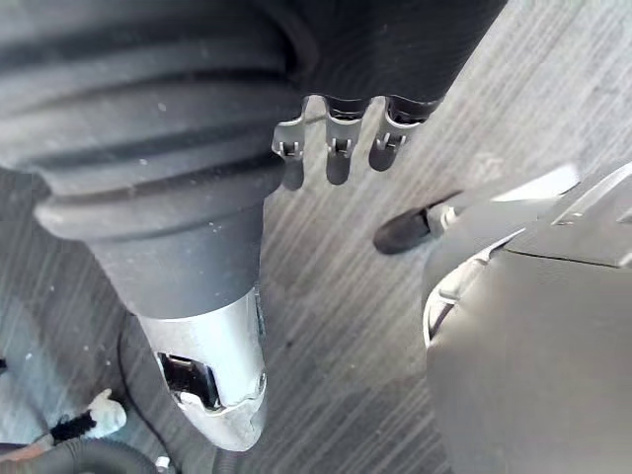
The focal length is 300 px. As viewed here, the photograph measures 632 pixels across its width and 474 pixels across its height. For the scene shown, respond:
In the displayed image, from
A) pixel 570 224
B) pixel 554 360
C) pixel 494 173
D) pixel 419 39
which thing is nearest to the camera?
pixel 419 39

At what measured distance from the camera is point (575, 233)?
0.122m

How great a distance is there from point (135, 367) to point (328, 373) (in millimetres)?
522

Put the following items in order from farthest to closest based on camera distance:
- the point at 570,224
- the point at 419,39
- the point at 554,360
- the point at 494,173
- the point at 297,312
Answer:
the point at 297,312
the point at 494,173
the point at 570,224
the point at 554,360
the point at 419,39

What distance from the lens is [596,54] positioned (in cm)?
45.0

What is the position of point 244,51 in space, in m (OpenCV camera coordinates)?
(-0.009, -0.027, 0.041)

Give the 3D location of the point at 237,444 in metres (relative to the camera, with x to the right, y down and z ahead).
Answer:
(-0.023, 0.063, 0.097)

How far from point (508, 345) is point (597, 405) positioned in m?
0.037

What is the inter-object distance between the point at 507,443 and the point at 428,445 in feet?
2.039

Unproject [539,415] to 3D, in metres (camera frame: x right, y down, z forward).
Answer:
(0.066, 0.047, 0.084)

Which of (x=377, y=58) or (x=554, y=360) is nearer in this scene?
(x=377, y=58)

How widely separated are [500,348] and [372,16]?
11.5 cm

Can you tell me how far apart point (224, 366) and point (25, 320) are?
1186mm

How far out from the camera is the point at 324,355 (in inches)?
25.40

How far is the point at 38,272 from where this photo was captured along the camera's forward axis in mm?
848

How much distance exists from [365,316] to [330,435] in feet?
0.937

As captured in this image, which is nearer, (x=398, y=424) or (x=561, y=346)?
(x=561, y=346)

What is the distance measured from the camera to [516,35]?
0.483 meters

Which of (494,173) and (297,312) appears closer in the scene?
(494,173)

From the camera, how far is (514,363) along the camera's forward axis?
101 millimetres

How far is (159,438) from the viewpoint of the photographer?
79.9cm

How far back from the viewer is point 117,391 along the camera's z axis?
82.2 centimetres

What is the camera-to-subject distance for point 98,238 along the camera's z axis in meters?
0.045
